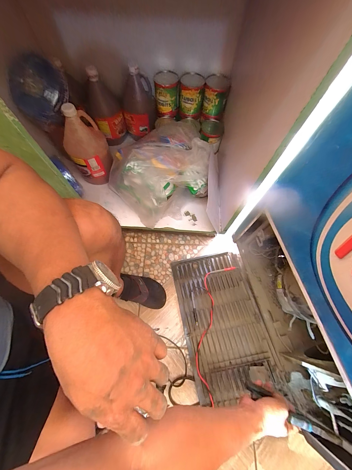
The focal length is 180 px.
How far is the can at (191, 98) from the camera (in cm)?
76.1
